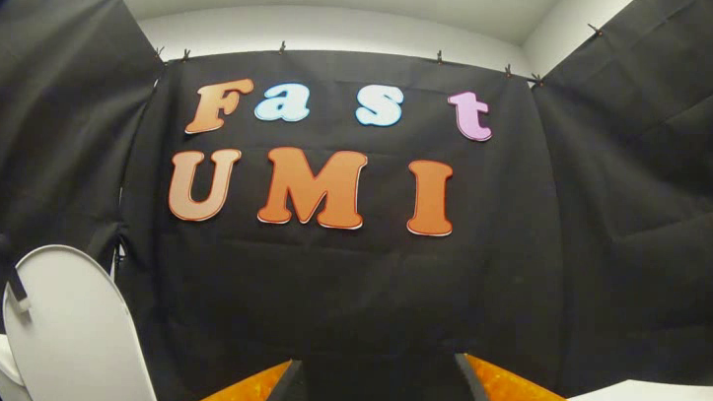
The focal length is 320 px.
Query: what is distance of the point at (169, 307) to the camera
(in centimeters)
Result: 109.7 centimeters
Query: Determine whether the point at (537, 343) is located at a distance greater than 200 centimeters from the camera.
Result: no
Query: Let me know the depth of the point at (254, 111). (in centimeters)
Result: 135.9 centimeters
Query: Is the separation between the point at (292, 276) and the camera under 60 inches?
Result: yes
